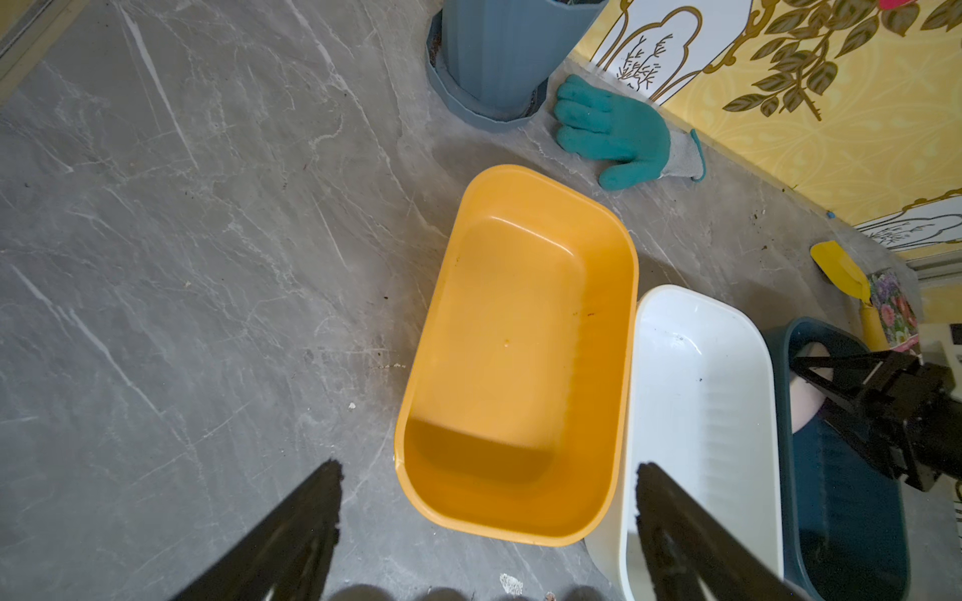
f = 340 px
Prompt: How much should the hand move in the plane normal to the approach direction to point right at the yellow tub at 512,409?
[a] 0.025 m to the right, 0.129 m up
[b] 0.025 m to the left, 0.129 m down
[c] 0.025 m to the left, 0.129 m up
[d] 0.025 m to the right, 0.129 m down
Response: d

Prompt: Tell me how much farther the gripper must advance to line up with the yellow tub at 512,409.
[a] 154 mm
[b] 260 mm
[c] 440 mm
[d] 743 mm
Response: a

